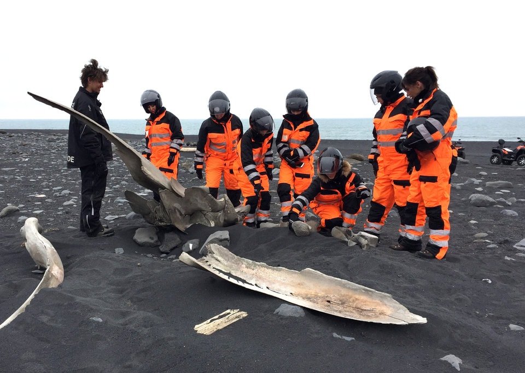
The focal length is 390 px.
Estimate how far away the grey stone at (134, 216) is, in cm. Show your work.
Edge pixels: (125, 218), (141, 215)
Real size: about 26.0 cm
Size in the image = sqrt((141 - 125)^2 + (218 - 215)^2) = 16 px
Depth = focal length * real size / size in the image = 390 * 26.0 / 16 = 633.8 cm
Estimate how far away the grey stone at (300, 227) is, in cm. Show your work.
Edge pixels: (291, 228), (311, 228)
Real size: about 25.2 cm
Size in the image = 311 - 291 = 20 px
Depth = focal length * real size / size in the image = 390 * 25.2 / 20 = 491.4 cm
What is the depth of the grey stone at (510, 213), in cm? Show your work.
Edge pixels: (500, 211), (518, 214)
Real size: about 30.2 cm
Size in the image = sqrt((518 - 500)^2 + (214 - 211)^2) = 18 px
Depth = focal length * real size / size in the image = 390 * 30.2 / 18 = 654.3 cm
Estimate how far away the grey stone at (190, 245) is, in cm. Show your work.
Edge pixels: (181, 248), (199, 243)
Real size: about 22.7 cm
Size in the image = sqrt((199 - 181)^2 + (248 - 243)^2) = 19 px
Depth = focal length * real size / size in the image = 390 * 22.7 / 19 = 465.9 cm
